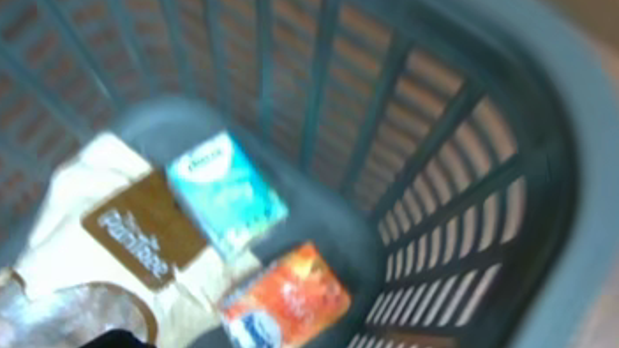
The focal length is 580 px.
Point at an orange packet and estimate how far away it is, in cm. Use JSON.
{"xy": [291, 302], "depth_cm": 37.3}
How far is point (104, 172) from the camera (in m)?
0.396
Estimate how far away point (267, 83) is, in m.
0.336
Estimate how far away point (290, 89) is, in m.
0.325
